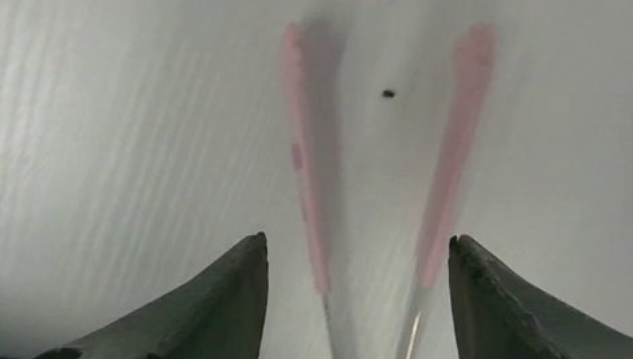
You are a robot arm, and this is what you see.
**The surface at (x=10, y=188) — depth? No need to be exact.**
22 centimetres

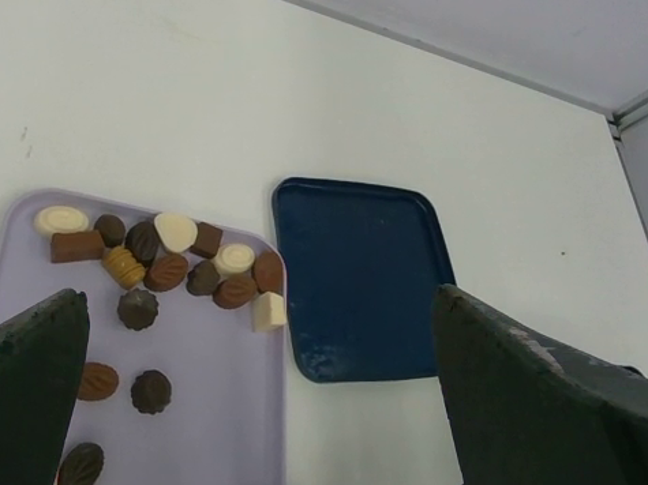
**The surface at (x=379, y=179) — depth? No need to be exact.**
61 centimetres

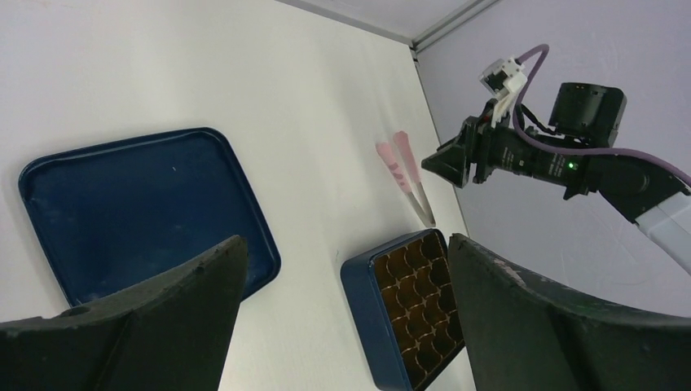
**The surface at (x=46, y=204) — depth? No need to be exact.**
28 centimetres

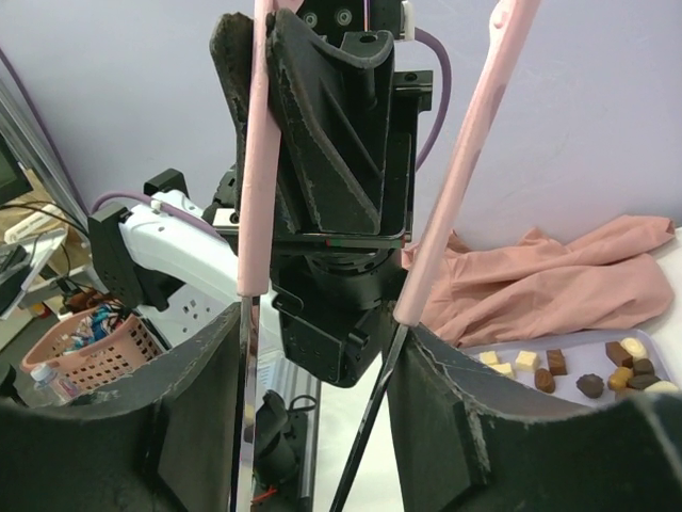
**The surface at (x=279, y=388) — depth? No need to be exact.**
81 centimetres

